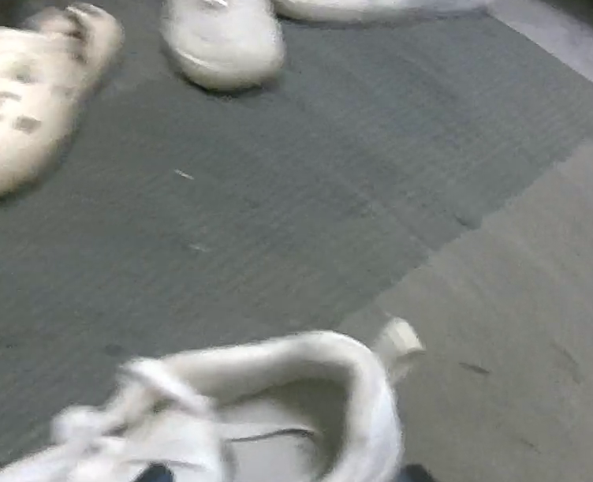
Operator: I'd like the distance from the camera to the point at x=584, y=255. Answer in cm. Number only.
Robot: 40.8
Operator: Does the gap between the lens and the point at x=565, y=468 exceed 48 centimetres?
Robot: No.
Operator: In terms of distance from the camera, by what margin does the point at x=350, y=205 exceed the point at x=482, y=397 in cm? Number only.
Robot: 9.0
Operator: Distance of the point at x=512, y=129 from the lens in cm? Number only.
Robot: 48.7
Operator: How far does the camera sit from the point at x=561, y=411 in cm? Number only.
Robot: 33.5
